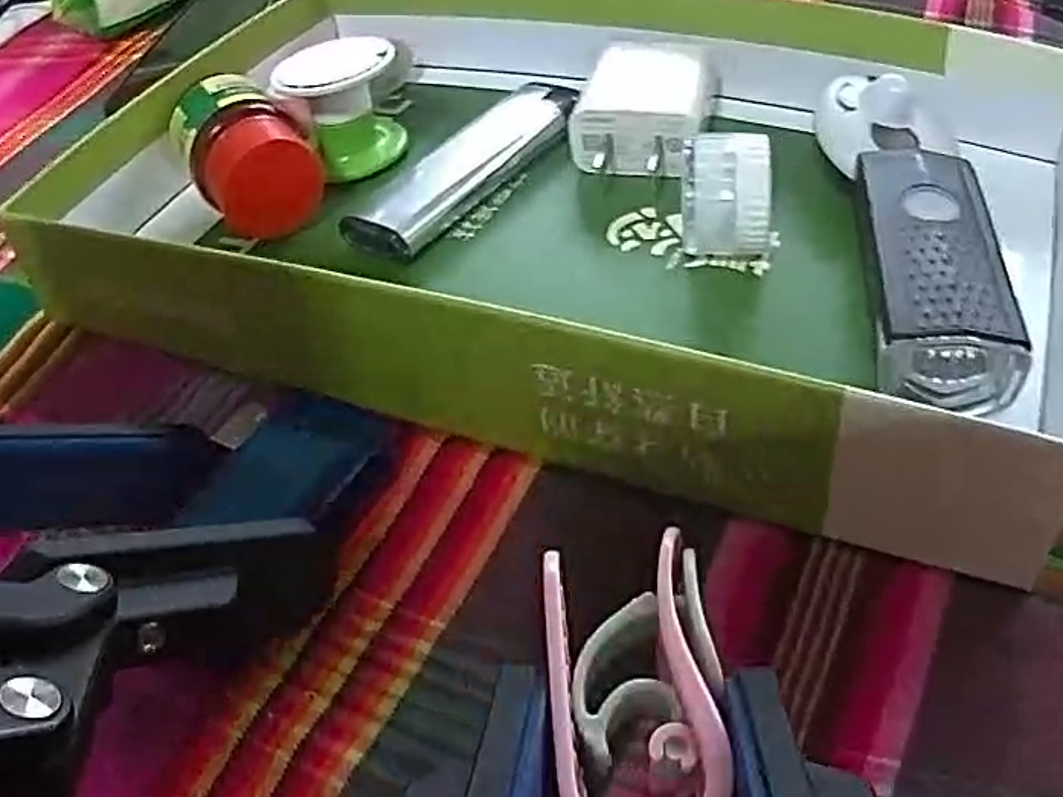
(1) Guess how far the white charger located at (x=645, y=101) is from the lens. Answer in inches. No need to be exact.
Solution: 9 inches
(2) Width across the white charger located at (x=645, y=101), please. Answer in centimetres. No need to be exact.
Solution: 3 centimetres
